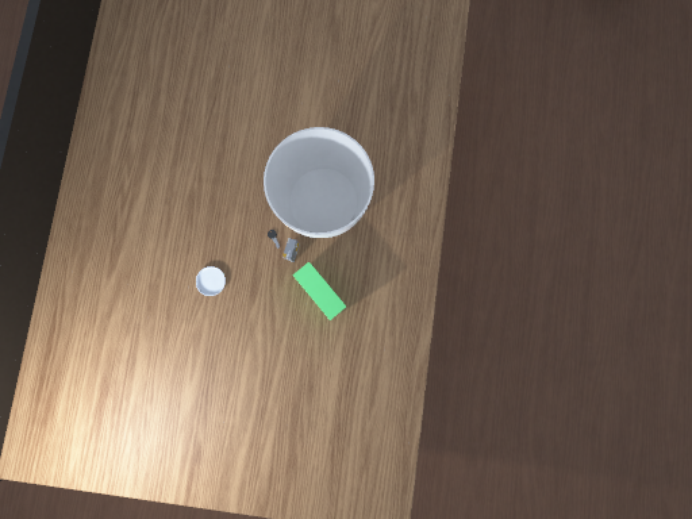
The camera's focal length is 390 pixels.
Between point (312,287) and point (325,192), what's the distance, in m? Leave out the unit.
0.198
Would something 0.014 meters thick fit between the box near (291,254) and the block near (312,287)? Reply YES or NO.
YES
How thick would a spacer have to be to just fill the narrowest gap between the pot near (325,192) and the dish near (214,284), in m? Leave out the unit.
0.167
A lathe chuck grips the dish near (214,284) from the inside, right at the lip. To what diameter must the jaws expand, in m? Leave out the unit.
0.055
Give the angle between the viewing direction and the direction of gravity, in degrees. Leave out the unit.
6
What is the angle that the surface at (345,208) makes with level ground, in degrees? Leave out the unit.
1
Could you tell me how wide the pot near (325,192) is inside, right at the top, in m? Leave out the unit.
0.177
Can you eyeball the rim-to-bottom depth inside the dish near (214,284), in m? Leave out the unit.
0.007
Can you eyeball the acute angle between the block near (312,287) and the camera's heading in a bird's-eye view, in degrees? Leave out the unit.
41
